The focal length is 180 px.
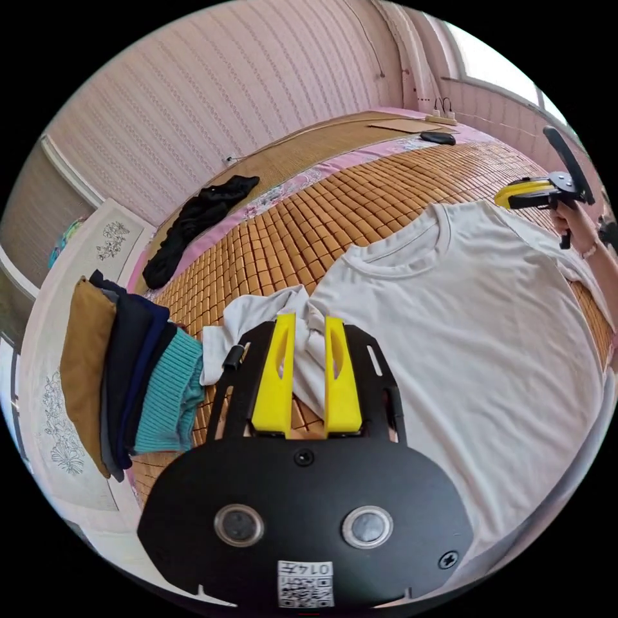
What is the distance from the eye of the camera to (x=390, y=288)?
0.28 metres

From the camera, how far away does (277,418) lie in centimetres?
6.2

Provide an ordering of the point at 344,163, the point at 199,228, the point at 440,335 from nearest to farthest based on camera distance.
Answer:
the point at 440,335, the point at 344,163, the point at 199,228

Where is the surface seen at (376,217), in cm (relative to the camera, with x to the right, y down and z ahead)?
(14.5, -21.7, 35.2)

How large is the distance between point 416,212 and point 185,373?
0.57m

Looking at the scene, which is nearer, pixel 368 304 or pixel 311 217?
pixel 368 304

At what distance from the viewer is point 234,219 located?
579 millimetres

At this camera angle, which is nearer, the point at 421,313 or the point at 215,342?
the point at 421,313

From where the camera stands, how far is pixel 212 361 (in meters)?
0.30

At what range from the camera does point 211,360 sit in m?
0.30

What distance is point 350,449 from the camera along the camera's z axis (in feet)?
0.16

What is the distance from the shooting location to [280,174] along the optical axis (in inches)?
25.19

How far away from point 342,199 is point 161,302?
0.72 metres

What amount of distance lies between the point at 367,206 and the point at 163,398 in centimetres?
59.2

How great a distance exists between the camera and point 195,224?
617mm

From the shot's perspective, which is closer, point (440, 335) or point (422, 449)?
point (422, 449)

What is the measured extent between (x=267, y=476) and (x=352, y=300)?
0.27 meters

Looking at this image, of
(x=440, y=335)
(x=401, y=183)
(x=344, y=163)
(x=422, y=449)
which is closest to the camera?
(x=422, y=449)

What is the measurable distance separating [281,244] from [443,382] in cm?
42.3

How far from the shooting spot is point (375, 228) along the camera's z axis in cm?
33.9

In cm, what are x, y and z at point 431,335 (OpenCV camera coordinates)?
(17.4, 2.9, 22.7)

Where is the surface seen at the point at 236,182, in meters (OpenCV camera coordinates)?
(-0.326, -0.583, 0.630)

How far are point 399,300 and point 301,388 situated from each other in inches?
7.90
